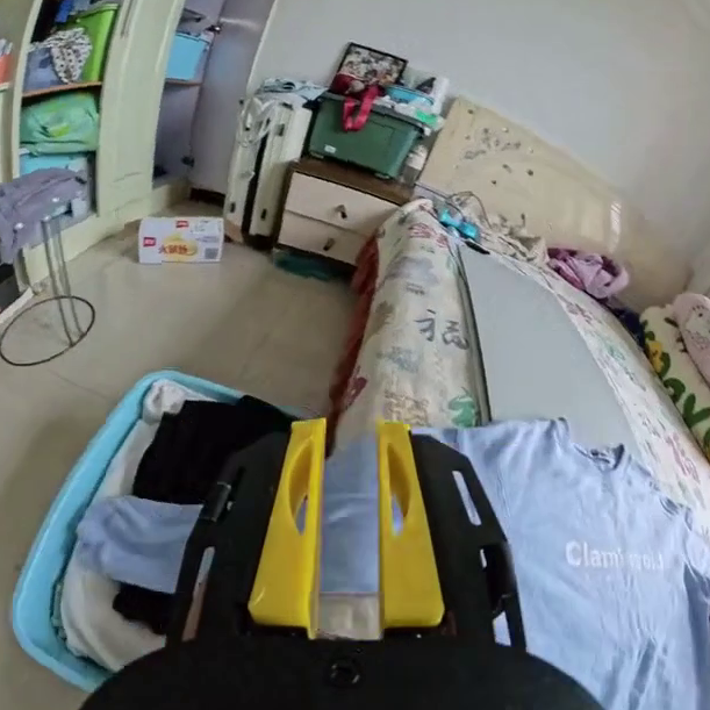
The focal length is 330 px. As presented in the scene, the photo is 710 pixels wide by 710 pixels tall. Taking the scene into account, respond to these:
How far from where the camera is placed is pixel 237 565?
0.06m

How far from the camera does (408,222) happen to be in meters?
1.24

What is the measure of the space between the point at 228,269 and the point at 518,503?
1498 millimetres

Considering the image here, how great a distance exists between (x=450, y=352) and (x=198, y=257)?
1.31 metres

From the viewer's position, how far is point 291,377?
3.473ft

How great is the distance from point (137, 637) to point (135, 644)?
1.1 centimetres

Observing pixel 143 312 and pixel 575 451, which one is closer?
pixel 575 451

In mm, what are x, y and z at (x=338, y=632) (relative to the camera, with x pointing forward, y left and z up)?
(203, 13, -226)

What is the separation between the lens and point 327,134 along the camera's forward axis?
56.07 inches

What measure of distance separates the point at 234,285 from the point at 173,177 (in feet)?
4.08

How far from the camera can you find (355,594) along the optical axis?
233 mm

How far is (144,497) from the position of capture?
1.294 feet

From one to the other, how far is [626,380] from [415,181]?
4.562 feet

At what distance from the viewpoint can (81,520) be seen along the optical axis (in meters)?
0.37

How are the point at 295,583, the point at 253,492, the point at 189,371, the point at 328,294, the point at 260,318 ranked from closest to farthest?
the point at 295,583 < the point at 253,492 < the point at 189,371 < the point at 260,318 < the point at 328,294

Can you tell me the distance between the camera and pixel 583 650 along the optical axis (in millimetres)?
195

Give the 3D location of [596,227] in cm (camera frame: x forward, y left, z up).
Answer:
(165.0, -148.1, 86.2)

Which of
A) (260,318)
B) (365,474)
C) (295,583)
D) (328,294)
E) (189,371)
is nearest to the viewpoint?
(295,583)

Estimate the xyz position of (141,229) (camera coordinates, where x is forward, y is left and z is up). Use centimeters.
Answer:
(122.0, 92.5, 59.1)

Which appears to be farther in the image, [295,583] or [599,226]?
[599,226]

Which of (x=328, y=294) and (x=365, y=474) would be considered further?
(x=328, y=294)

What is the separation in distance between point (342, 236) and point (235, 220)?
57.9 cm

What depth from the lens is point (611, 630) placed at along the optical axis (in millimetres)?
216
